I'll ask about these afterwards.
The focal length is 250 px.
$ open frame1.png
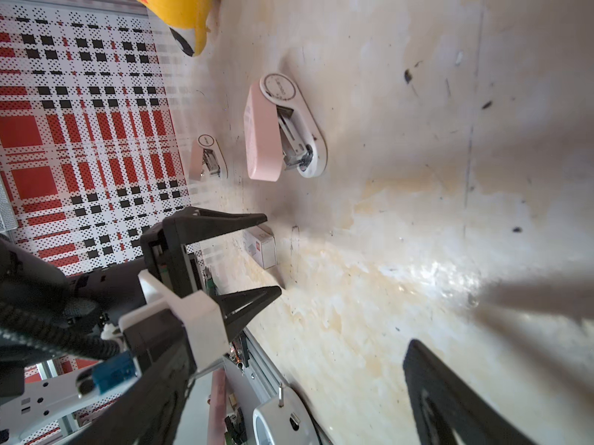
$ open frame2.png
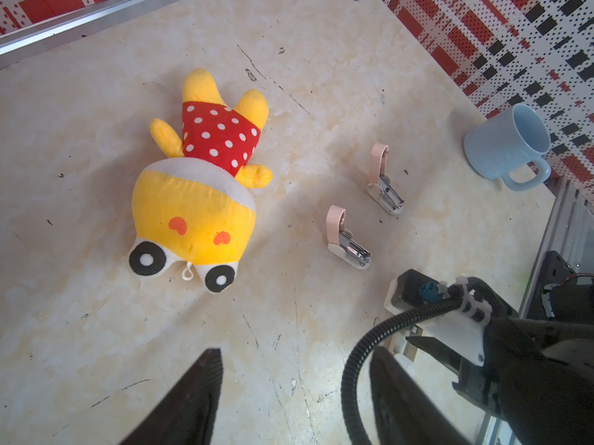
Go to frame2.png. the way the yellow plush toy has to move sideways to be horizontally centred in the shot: right.
